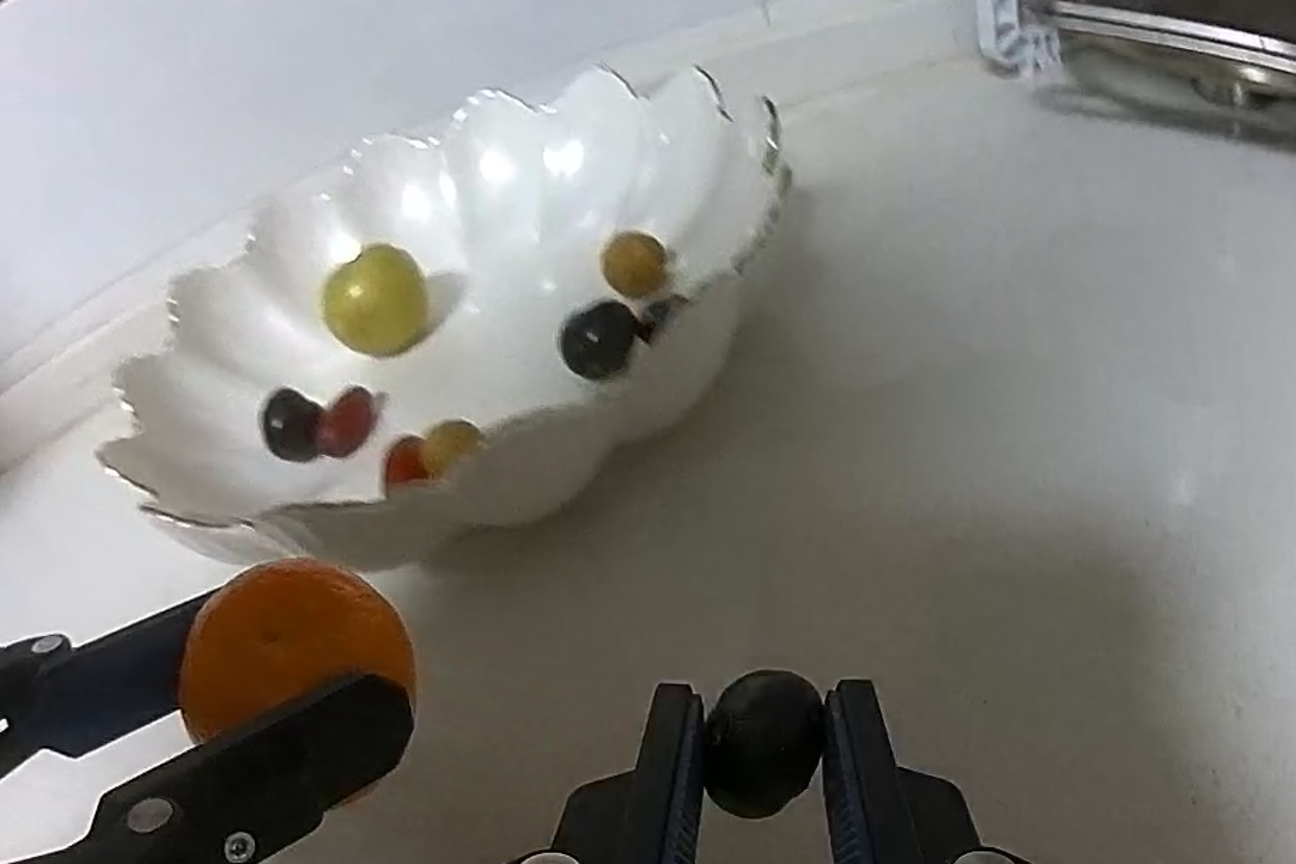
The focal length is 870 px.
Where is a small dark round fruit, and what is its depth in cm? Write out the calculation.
Location: (766, 722)
Opposite edges: (757, 818), (771, 670)
Size in pixels = sqrt((771 - 757)^2 + (818 - 670)^2) = 149 px
Actual size ≈ 2.1 cm
Distance from the camera = focal length * actual size / size in pixels = 870 * 2.1 / 149 = 12.3 cm
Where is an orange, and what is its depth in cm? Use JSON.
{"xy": [290, 626], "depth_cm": 13.1}
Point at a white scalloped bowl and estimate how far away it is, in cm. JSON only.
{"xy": [508, 207], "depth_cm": 39.8}
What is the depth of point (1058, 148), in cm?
38.9
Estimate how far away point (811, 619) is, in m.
0.235
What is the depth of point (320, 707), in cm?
11.4
